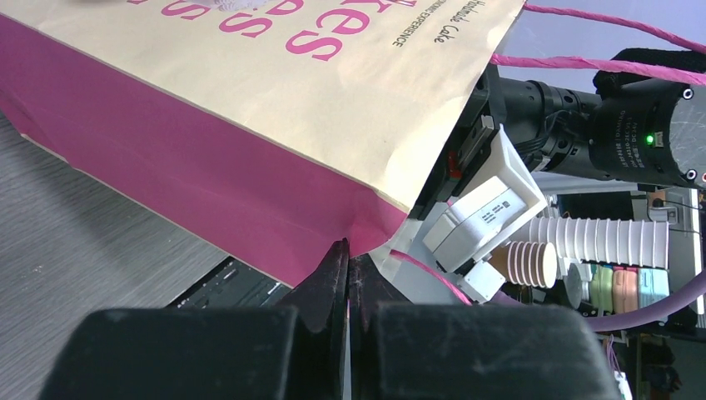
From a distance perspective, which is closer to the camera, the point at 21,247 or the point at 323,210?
the point at 323,210

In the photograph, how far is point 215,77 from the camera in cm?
13.1

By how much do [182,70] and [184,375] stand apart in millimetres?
131

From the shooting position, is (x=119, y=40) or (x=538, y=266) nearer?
(x=119, y=40)

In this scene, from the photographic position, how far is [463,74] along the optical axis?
5.47 inches

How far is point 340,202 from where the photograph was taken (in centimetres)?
12.2

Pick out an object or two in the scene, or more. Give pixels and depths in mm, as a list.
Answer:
- paper bag [251, 125]: 119 mm

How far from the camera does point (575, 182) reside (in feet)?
2.506

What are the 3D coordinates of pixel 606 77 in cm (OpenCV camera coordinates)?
(15.5, -7.6, 21.7)

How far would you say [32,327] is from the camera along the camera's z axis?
0.816 feet

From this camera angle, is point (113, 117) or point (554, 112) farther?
point (554, 112)

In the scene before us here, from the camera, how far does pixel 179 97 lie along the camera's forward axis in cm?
12.5

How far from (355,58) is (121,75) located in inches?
3.54

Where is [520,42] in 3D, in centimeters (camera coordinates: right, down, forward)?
(33.3, -31.6, 70.8)

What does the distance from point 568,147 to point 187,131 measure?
0.706 ft

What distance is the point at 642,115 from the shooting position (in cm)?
17.5

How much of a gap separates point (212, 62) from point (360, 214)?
82mm

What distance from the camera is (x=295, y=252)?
0.162m
